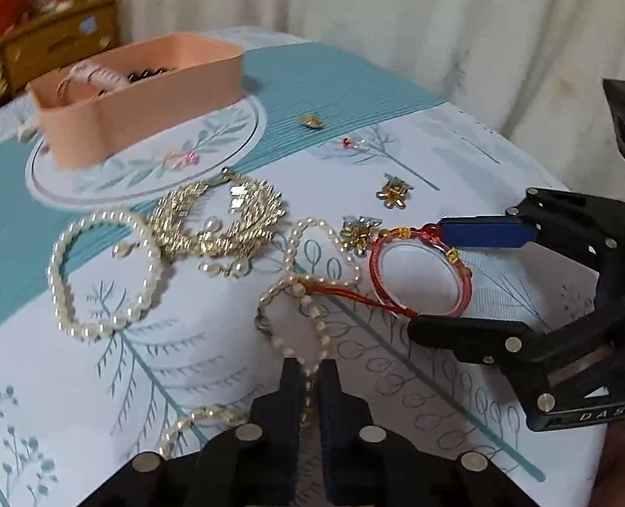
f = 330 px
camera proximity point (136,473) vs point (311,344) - point (136,473)
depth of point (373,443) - 3 inches
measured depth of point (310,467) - 4 inches
